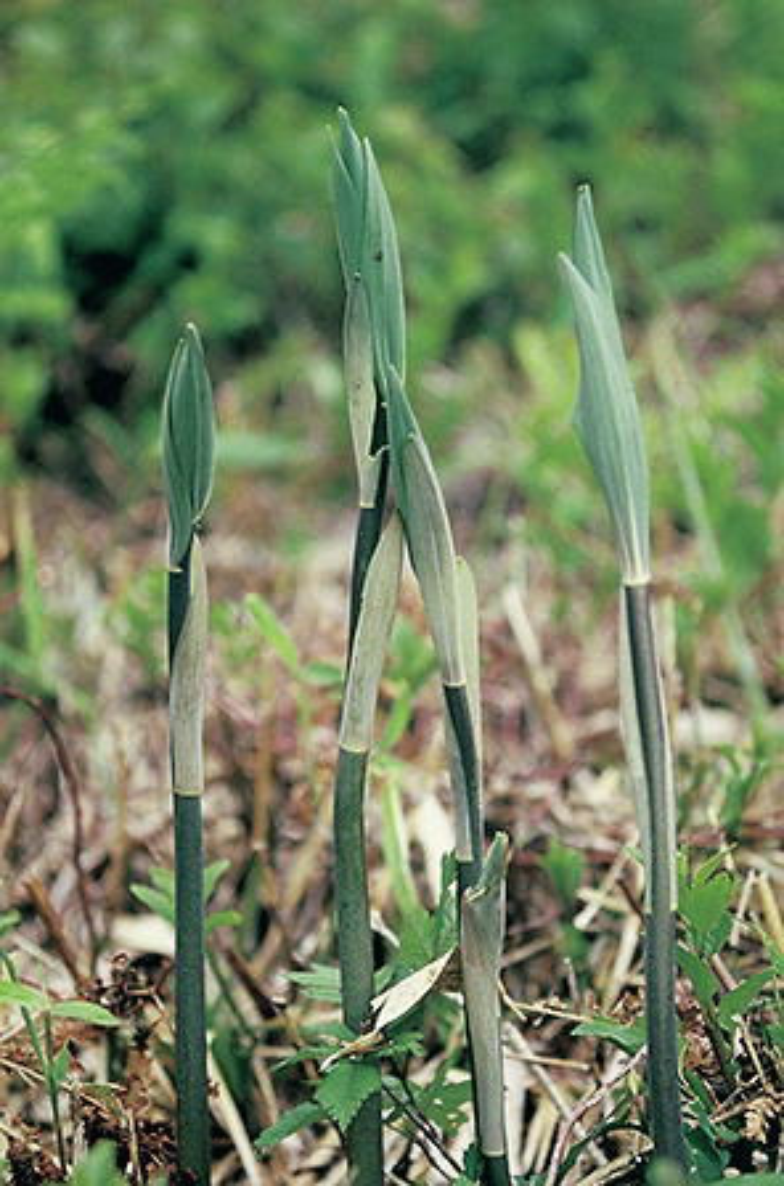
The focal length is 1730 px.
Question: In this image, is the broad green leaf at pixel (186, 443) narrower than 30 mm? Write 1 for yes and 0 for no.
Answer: 1

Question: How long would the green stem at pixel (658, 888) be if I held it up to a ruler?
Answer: That's around 153 mm.

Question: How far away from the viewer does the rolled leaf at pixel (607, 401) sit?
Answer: Its depth is about 443 mm.

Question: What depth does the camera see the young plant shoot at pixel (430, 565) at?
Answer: Roughly 457 mm from the viewpoint.

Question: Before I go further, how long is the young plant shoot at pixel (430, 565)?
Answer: Maybe 285 mm.

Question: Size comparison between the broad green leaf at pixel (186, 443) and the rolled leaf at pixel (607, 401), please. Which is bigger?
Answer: It'd be the rolled leaf.

